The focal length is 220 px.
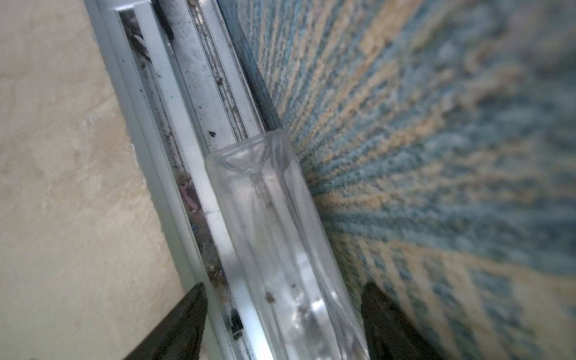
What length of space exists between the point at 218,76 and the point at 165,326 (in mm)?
133

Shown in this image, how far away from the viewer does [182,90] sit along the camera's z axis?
128 mm

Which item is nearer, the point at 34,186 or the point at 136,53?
the point at 34,186

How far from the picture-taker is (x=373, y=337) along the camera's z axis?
86 millimetres

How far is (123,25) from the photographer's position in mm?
119

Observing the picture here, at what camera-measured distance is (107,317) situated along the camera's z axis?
8.9cm

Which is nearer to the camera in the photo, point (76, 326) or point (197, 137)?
point (76, 326)

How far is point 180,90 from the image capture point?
12.5 centimetres

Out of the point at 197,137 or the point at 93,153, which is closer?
the point at 93,153

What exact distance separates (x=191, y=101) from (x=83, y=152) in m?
0.06

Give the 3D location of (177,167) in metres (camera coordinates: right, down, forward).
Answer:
(-0.059, -0.007, 0.116)

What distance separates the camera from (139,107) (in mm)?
109

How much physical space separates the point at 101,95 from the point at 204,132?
0.05m

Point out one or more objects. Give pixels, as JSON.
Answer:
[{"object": "clear bottle", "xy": [280, 229]}]

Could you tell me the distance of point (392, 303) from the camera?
0.08 m

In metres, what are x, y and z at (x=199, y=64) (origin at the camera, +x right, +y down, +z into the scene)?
(-0.059, -0.072, 0.144)

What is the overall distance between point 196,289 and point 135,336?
31 mm

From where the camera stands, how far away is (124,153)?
0.10 meters
